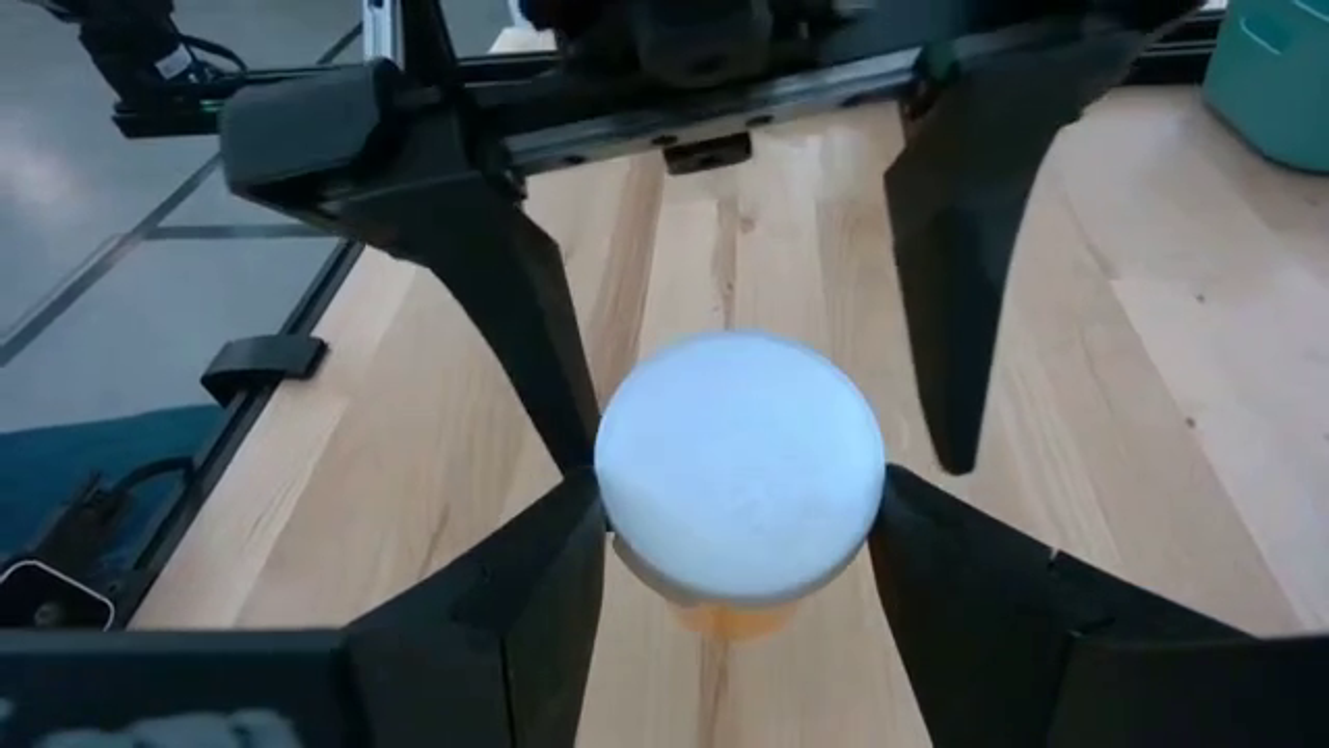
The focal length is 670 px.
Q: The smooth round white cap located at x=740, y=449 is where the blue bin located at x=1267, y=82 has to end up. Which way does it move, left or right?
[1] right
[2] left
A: 2
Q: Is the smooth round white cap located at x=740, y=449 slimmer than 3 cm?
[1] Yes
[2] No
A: 2
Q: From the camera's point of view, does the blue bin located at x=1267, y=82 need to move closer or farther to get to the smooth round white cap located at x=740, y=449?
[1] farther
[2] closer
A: 2
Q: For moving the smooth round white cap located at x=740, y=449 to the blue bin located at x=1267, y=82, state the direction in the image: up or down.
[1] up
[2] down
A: 1
